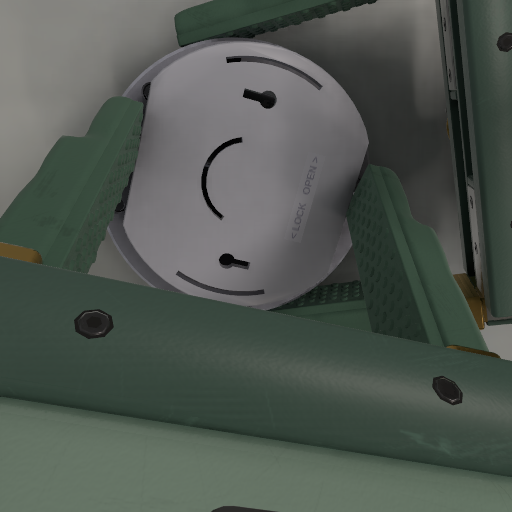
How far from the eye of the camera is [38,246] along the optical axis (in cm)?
8.3

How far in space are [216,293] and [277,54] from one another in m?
0.080

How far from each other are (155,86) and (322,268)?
0.080 m

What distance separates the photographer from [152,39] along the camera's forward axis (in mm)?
188

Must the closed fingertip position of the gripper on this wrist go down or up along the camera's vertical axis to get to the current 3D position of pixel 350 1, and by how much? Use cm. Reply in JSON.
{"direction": "up", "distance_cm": 5.0}

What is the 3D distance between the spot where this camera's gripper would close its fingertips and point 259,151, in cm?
0.4

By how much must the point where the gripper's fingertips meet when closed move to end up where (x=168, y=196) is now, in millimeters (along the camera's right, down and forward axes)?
(-27, 11, 1)

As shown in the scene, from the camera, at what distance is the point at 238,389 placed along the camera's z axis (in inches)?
2.28

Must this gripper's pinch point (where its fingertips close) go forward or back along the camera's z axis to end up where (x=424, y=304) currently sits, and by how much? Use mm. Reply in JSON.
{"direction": "back", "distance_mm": 47}

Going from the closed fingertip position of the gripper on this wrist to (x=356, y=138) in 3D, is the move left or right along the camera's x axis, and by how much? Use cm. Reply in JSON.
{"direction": "right", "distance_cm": 3.4}

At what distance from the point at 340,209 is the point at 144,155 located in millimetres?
67

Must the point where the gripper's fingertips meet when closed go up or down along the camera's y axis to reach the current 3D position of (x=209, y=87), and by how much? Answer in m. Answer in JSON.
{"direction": "up", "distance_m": 0.021}

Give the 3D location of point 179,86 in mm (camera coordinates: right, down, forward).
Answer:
(-23, -52, 142)

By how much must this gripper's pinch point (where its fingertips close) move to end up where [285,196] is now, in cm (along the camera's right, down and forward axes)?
(1.1, 1.1, 0.5)

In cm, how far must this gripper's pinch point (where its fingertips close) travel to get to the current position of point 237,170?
0.6

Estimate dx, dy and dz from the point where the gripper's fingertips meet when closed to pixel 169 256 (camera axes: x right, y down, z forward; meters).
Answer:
(-0.028, 0.031, 0.006)

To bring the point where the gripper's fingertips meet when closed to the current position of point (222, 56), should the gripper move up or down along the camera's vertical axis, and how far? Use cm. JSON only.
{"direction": "up", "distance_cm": 3.0}

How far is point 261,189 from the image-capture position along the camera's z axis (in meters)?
0.153

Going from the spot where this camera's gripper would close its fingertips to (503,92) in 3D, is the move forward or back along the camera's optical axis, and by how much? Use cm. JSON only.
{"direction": "back", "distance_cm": 2.3}

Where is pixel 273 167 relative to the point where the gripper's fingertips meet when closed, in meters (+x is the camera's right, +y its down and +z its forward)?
(0.007, 0.002, 0.002)
